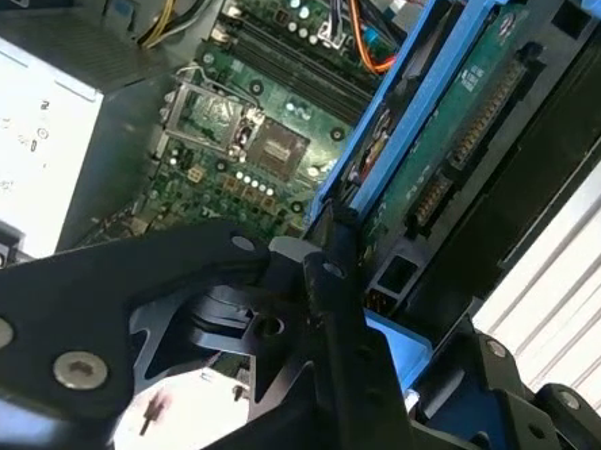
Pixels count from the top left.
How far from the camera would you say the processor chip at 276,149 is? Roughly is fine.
0.46 m.

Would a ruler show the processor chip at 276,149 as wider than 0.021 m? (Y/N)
Y.

